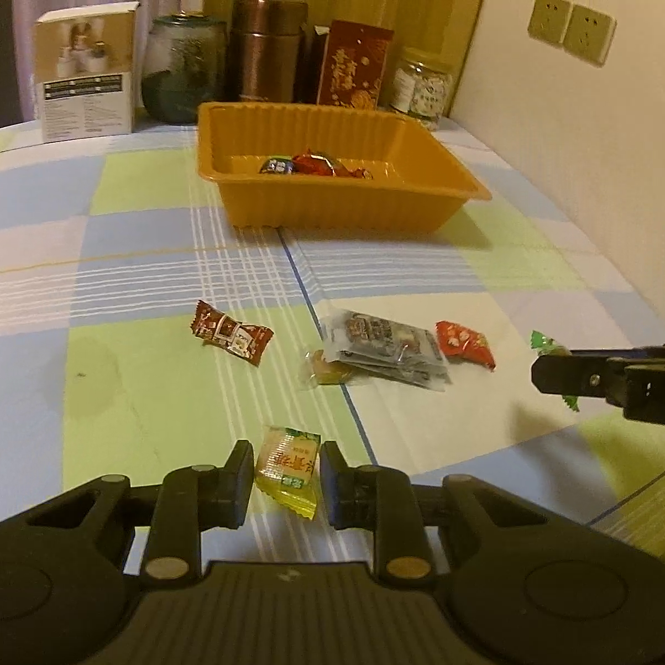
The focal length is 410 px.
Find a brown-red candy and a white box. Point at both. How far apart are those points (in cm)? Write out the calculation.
Brown-red candy: at (230, 330), depth: about 26.7 cm
White box: at (86, 72), depth: about 39.0 cm
Gap across the image: about 40.3 cm
Depth gap = 39.0 - 26.7 = 12.3 cm
Total distance = sqrt(gap across the image^2 + depth gap^2) = sqrt(40.3^2 + 12.3^2) = 42.1 cm
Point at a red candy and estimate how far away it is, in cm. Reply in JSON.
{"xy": [465, 343], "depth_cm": 27.4}
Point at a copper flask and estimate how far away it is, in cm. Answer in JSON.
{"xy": [268, 50], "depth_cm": 46.5}
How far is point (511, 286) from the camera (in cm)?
35.9
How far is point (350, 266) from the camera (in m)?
0.34
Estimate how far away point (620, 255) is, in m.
0.43
